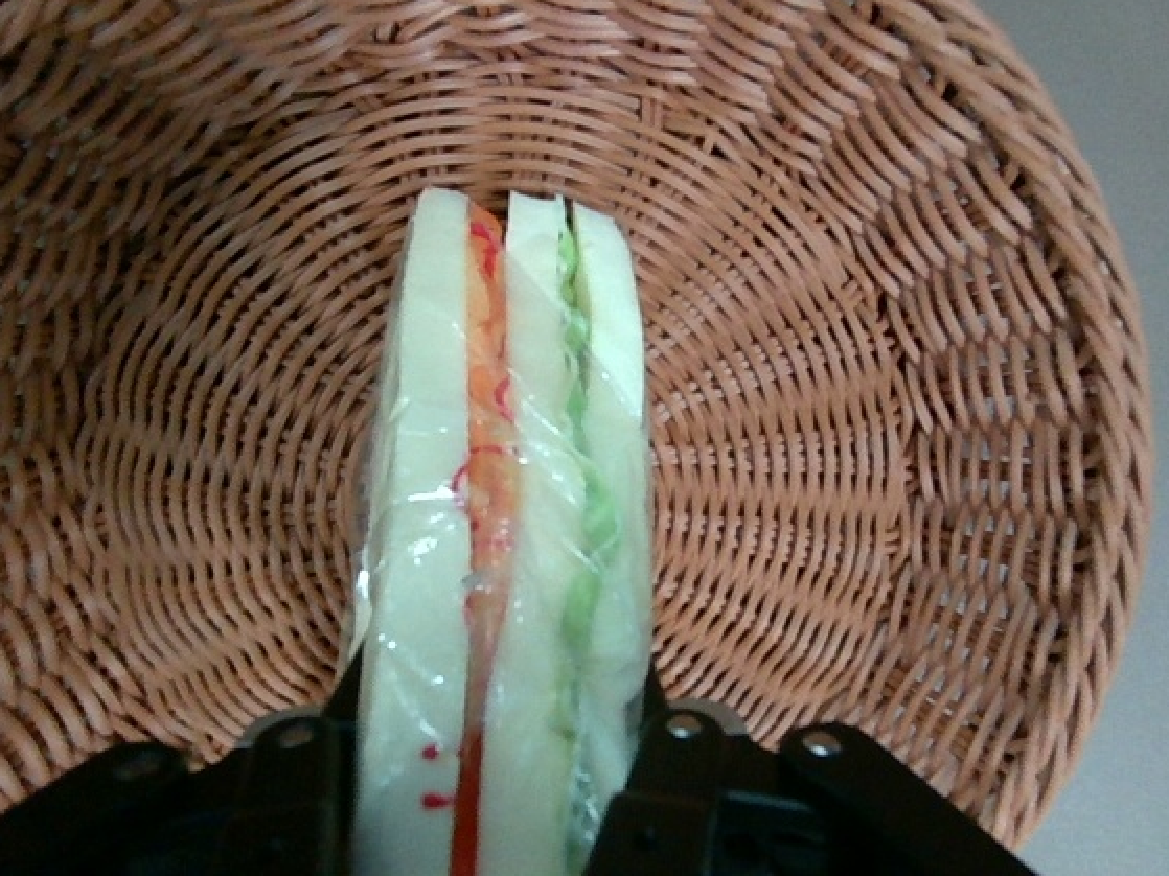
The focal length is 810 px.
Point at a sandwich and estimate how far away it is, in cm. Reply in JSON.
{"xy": [505, 615], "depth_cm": 12.8}
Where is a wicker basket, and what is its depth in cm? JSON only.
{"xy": [212, 76], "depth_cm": 18.2}
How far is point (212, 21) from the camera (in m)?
0.171
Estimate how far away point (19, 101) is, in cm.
16.0
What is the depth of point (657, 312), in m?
0.210
